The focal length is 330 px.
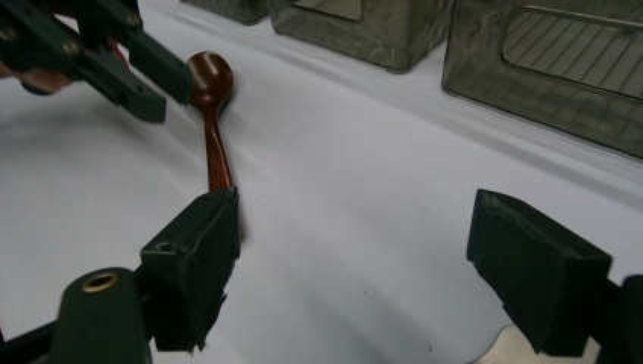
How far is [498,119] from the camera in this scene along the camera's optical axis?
0.196 meters

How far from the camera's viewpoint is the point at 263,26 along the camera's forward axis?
0.330m

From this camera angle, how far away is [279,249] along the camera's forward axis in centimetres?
16.2

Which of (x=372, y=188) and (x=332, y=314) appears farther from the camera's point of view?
(x=372, y=188)

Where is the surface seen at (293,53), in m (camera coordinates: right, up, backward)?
(-0.024, 0.111, -0.285)

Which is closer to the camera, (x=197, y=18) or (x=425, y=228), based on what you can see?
(x=425, y=228)

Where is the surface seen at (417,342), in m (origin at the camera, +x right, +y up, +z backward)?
(0.037, -0.062, -0.126)

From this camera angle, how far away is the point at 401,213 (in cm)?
16.5

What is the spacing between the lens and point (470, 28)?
182 millimetres

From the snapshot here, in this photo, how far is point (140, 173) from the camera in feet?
0.704

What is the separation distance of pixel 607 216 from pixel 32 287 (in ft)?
0.922

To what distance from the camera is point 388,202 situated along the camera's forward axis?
0.170m

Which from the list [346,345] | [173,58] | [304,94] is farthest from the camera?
[304,94]

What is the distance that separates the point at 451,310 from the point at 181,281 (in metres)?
0.110

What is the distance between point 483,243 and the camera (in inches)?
3.49

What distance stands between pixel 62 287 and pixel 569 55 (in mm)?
337

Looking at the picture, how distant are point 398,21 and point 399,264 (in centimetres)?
15.8
